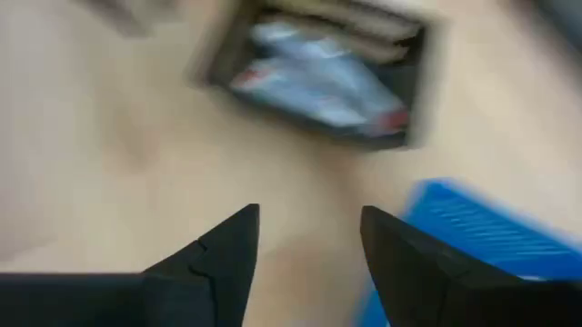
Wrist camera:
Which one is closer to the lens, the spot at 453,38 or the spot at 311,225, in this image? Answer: the spot at 311,225
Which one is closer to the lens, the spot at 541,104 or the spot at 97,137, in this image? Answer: the spot at 97,137
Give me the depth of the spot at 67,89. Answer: 24.3 cm
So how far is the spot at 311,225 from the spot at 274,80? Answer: 12.2 cm
